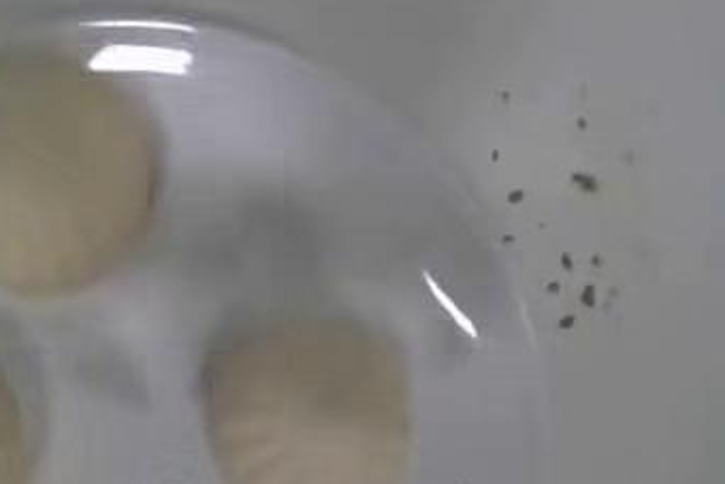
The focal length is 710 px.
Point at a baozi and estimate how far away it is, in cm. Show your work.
Pixel: (305, 418)
Edge pixels: (205, 415), (410, 415)
Size in pixels = 410 - 205 = 205 px
Physical size ≈ 8.7 cm
Distance from the camera = focal length × physical size / size in pixels = 710 × 8.7 / 205 = 30.1 cm
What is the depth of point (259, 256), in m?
0.29
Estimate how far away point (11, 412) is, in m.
0.26
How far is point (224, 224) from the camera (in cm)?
28.3
